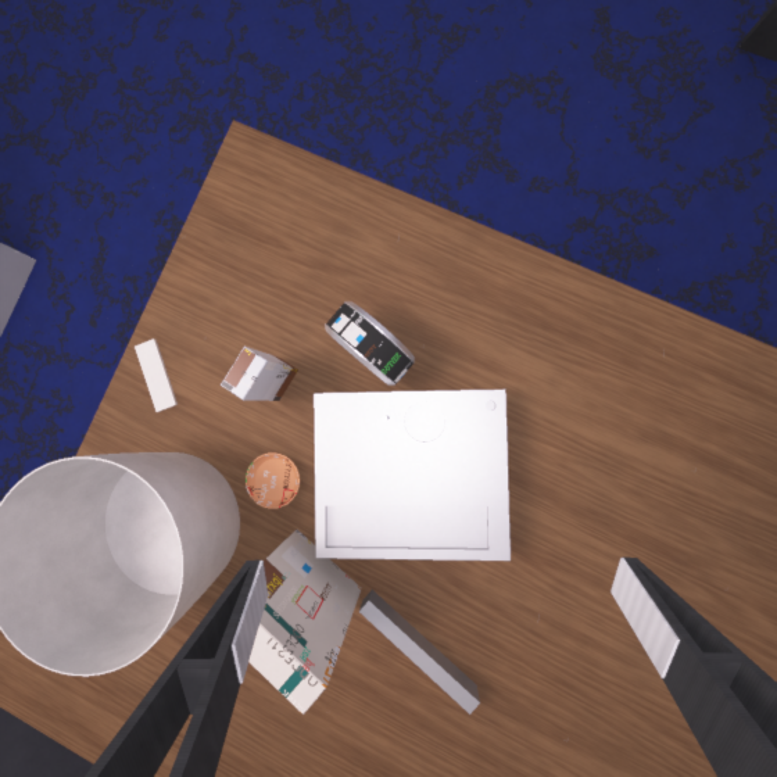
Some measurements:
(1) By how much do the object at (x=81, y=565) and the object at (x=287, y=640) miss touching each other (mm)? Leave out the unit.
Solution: 37
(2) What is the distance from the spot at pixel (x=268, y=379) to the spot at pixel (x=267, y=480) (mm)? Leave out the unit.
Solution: 120
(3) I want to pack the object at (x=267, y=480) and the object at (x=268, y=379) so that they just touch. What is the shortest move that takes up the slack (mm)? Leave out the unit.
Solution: 53
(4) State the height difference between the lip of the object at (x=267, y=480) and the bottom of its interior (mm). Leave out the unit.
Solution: 8
